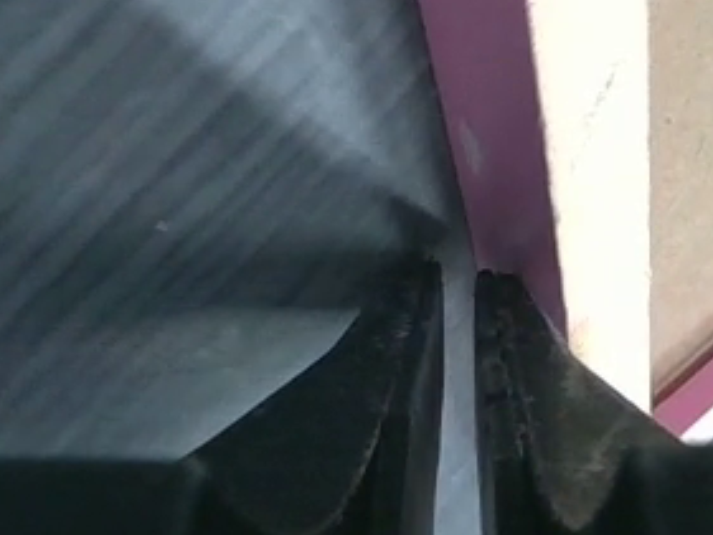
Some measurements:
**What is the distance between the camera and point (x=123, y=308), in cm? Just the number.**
12.0

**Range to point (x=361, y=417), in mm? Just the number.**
92

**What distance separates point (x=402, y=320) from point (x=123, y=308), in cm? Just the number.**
3.0

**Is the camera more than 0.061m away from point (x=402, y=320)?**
yes

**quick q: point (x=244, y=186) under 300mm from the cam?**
yes

